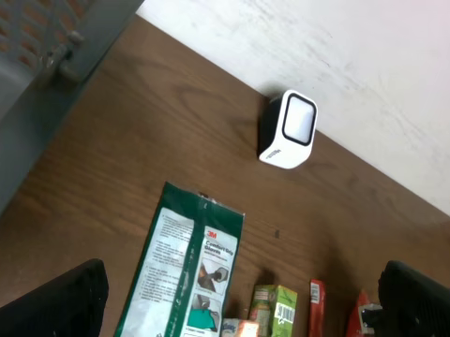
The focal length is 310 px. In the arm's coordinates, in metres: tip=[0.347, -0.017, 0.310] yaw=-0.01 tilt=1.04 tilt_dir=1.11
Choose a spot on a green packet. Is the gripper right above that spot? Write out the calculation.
Green packet: at (181, 280)
Spot straight below the gripper: (66, 296)
Offset right in the image ≈ 0.128 m
Offset up in the image ≈ 0.024 m
Image right, in the arm's axes = (cos(yaw), sin(yaw)) = (cos(-0.01), sin(-0.01)) = (1.000, -0.010)
Image up, in the arm's axes = (-sin(yaw), cos(yaw)) = (0.010, 1.000)
Move = offset right × image right + offset up × image up = 0.128 × (1.000, -0.010) + 0.024 × (0.010, 1.000) = (0.128, 0.023) m
Target = tip + move = (0.347, -0.017) + (0.128, 0.023) = (0.475, 0.006) m
Length of the move = √(0.128² + 0.023²) = 0.130 m
Lined up (within 0.02 m)? 0.130 ≥ 0.02, so no
